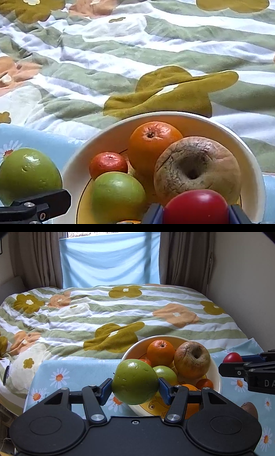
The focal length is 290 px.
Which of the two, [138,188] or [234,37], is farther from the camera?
[234,37]

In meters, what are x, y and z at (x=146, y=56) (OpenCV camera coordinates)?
(0.023, -0.155, 0.826)

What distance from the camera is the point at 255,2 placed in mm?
882

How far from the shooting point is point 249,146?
51.2 centimetres

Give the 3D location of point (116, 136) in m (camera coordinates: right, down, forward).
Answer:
(-0.023, 0.026, 0.321)

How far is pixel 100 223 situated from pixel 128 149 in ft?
0.262

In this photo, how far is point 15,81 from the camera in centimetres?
92.6

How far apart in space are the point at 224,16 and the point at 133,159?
0.731 metres

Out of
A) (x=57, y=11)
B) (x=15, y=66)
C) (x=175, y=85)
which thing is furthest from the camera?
(x=57, y=11)

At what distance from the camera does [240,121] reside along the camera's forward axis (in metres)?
0.557

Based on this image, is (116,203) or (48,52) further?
(48,52)

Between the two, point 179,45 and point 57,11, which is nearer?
point 179,45

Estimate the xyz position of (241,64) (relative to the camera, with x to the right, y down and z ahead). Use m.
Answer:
(0.255, -0.123, 0.700)

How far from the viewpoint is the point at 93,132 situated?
0.631m

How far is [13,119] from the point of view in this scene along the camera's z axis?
0.764 meters

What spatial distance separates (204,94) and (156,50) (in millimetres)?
281

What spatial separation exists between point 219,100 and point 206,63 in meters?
0.166

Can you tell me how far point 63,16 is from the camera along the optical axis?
1160 mm

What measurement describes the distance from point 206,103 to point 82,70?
1.364ft

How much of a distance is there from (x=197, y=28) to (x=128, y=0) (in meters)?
0.371

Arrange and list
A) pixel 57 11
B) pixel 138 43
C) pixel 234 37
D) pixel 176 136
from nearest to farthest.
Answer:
pixel 176 136 → pixel 234 37 → pixel 138 43 → pixel 57 11

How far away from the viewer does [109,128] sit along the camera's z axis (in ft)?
1.056

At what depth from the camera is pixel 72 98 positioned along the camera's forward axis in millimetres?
765
